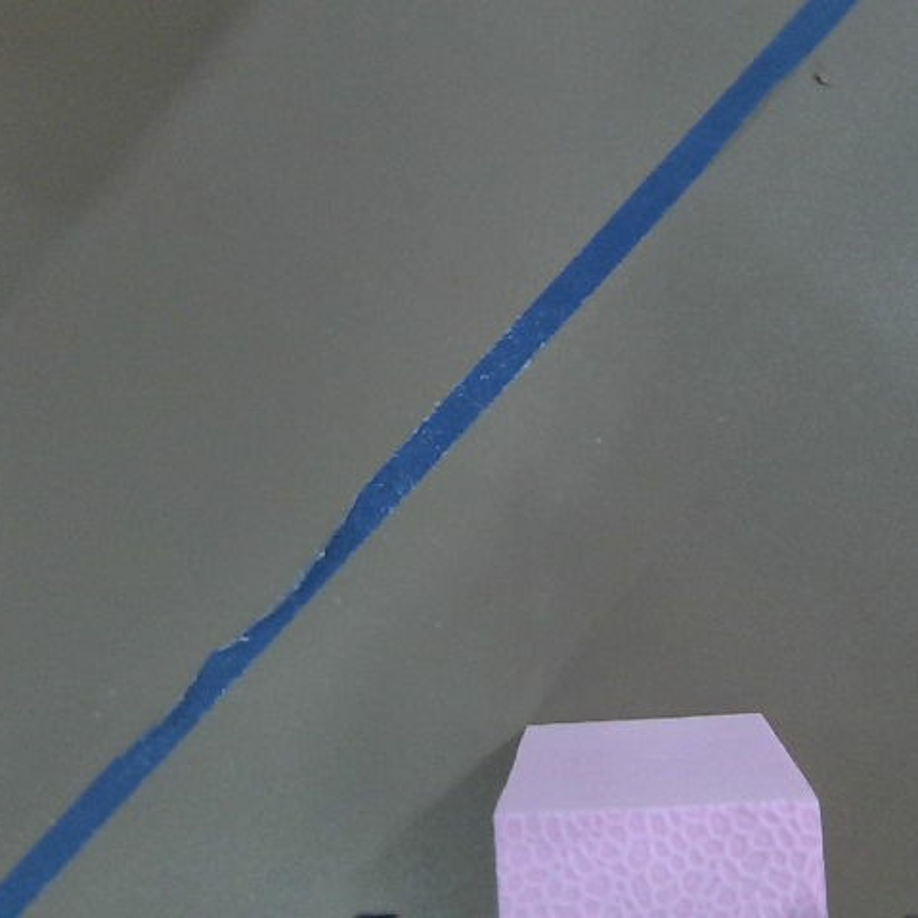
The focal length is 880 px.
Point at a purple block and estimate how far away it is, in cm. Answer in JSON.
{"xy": [687, 813], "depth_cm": 14.5}
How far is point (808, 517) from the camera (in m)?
0.220
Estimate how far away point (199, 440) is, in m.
0.228
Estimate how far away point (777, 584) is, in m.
0.220
